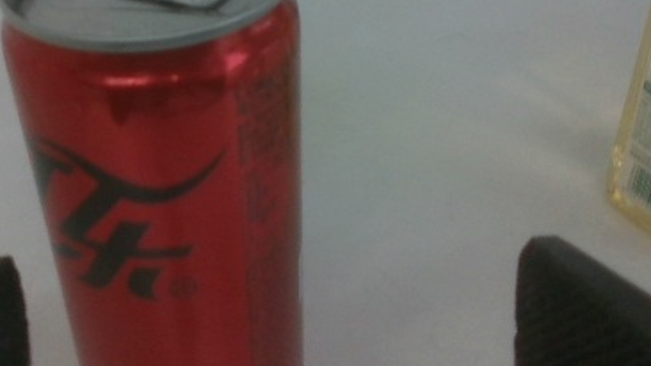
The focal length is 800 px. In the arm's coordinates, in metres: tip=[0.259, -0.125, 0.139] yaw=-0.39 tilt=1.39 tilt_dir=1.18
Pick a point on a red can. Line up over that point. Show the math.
Red can: at (155, 166)
Spot straight below the gripper: below the picture
Offset right in the picture ≈ -0.020 m
Offset up in the picture ≈ 0.024 m
Picture right, in the arm's axes = (cos(yaw), sin(yaw)) = (cos(-0.39), sin(-0.39)) = (0.925, -0.380)
Picture up, in the arm's axes = (-sin(yaw), cos(yaw)) = (0.380, 0.925)
Move = offset right * picture right + offset up * picture up = -0.020 * (0.925, -0.380) + 0.024 * (0.380, 0.925) = (-0.009, 0.030) m
Goal = tip + move = (0.259, -0.125) + (-0.009, 0.030) = (0.250, -0.095) m
Length of the move = sqrt((-0.009)^2 + 0.030^2) = 0.031 m
Already lined up (within 0.02 m)? 0.031 >= 0.02, so no
